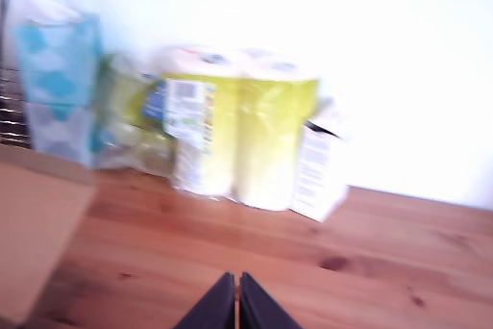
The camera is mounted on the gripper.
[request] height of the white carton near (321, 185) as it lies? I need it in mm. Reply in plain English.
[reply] In this pose, the height of the white carton near (321, 185) is 154 millimetres.
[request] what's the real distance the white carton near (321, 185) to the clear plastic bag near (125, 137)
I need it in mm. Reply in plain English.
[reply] As the crow flies, the white carton near (321, 185) to the clear plastic bag near (125, 137) is 342 millimetres.
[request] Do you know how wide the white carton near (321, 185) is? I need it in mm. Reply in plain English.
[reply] The real width of the white carton near (321, 185) is roughly 75 millimetres.
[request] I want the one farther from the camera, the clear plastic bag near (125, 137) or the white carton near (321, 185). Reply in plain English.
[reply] Given the clear plastic bag near (125, 137) and the white carton near (321, 185), the farther one from the lens is the clear plastic bag.
